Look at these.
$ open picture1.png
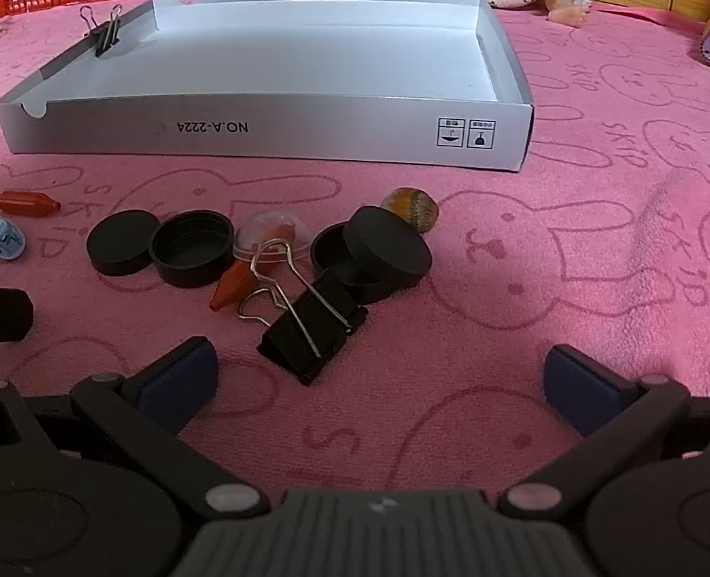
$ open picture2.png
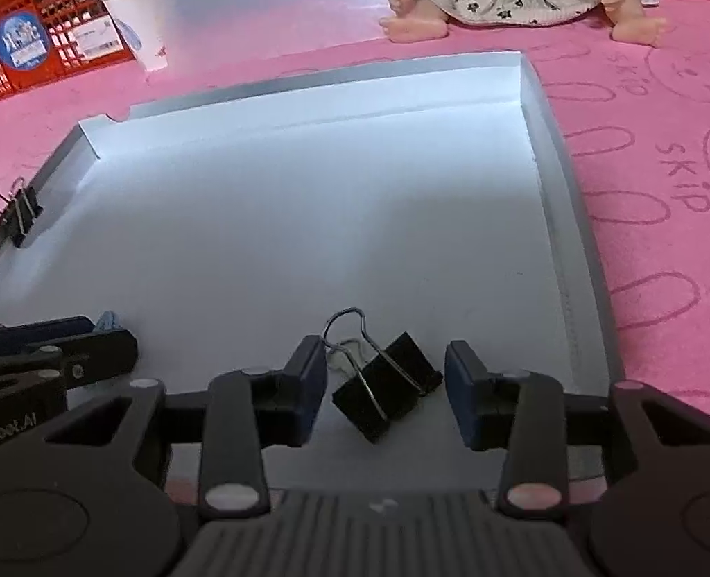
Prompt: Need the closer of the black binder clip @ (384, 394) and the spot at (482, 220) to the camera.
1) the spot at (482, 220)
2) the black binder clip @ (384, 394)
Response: 2

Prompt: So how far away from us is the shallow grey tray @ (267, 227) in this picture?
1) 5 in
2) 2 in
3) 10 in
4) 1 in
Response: 3

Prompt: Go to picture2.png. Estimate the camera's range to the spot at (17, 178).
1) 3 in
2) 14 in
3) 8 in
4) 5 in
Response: 2

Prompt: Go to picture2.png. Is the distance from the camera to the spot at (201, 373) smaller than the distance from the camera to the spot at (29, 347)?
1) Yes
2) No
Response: 2

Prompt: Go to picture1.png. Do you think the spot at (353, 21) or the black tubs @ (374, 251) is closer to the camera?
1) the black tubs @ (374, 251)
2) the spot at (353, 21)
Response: 1

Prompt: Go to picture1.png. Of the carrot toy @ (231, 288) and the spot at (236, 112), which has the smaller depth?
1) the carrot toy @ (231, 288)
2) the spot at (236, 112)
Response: 1

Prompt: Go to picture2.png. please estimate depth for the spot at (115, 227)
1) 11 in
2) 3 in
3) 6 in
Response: 1

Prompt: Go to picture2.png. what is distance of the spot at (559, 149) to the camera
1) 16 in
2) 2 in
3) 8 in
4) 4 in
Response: 3

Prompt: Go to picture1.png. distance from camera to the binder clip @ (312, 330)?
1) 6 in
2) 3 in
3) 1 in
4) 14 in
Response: 1

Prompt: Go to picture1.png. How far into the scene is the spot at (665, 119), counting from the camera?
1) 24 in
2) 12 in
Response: 2

